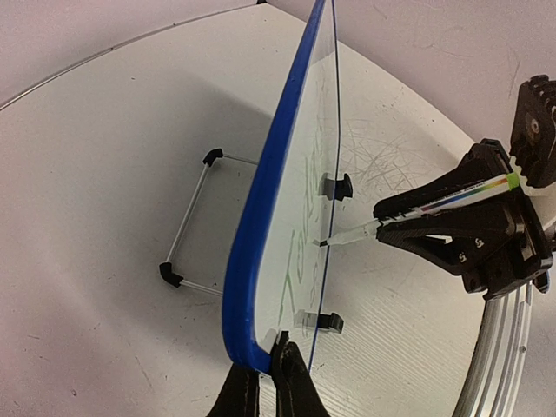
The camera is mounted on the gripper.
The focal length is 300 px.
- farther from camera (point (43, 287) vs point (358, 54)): Point (358, 54)
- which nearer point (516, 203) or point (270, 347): Point (270, 347)
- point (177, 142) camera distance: 0.338 m
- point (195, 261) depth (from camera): 0.270 m
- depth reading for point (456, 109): 0.571 m
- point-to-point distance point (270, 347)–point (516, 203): 0.164 m
